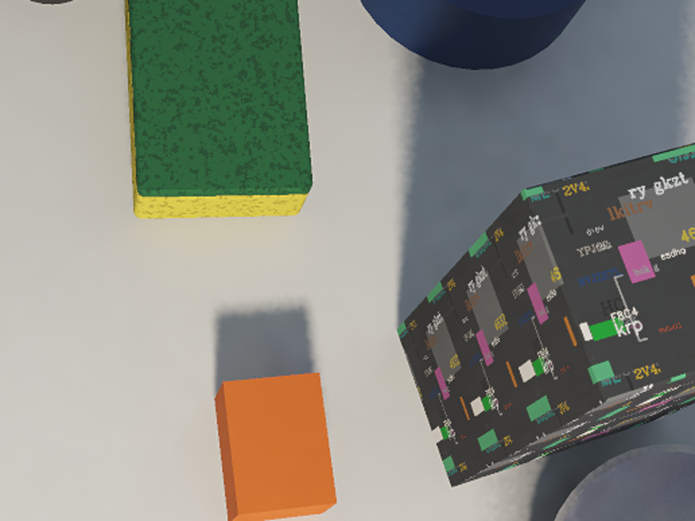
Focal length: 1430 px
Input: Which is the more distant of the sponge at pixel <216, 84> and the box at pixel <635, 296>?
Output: the sponge
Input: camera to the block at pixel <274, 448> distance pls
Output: 50.2 centimeters
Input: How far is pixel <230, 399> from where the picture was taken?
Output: 50.4 centimeters
